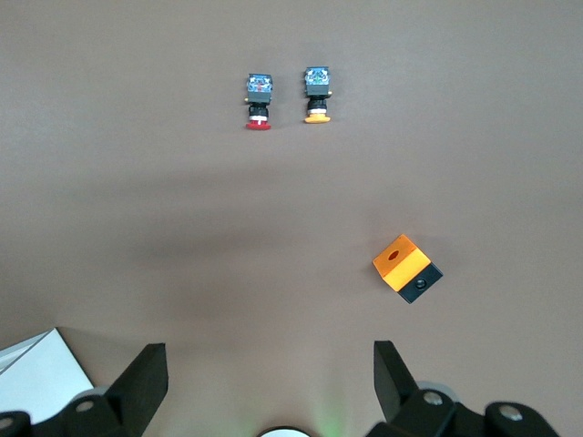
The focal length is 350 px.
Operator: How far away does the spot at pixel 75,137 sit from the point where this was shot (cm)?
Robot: 55.6 centimetres
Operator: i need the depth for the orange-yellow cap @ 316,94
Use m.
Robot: 0.516 metres
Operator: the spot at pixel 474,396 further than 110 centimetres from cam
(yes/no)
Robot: no
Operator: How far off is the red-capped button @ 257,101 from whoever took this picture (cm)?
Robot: 51.9 centimetres
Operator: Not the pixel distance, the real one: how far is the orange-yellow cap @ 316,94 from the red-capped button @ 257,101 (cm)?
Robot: 8.8 centimetres
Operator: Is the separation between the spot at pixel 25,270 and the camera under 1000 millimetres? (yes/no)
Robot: yes
